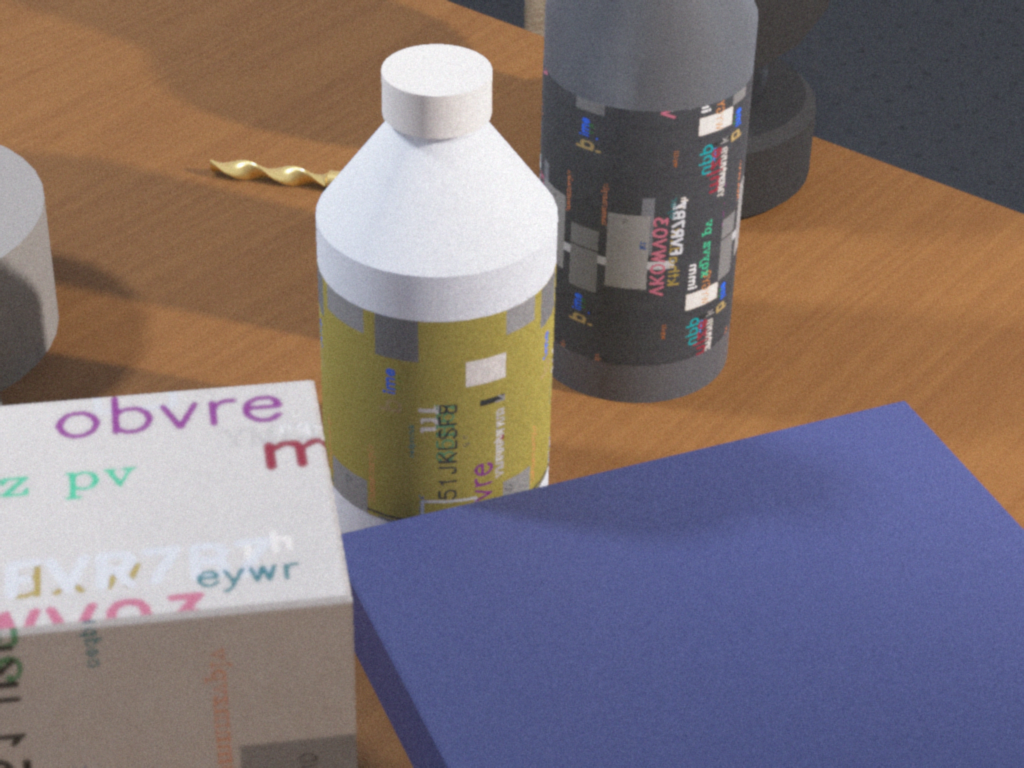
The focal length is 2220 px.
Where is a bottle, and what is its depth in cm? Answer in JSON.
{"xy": [435, 302], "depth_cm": 60.7}
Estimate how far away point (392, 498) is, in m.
0.649
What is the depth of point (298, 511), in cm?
33.1
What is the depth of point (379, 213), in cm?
60.6
